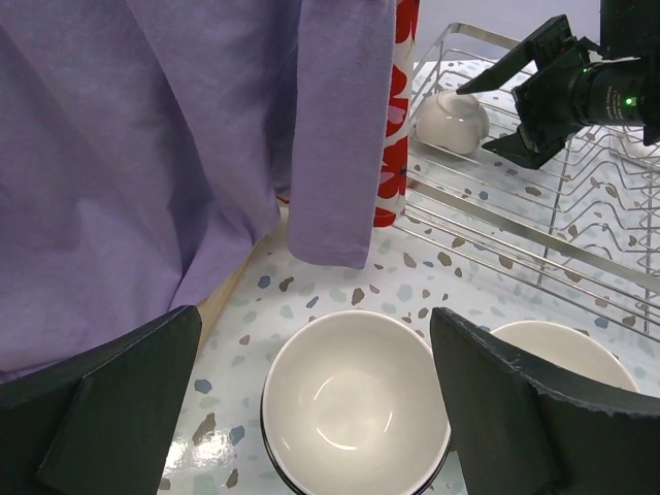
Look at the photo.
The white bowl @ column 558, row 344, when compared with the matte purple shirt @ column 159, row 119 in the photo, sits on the right.
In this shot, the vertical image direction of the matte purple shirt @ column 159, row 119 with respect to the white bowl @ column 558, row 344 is up.
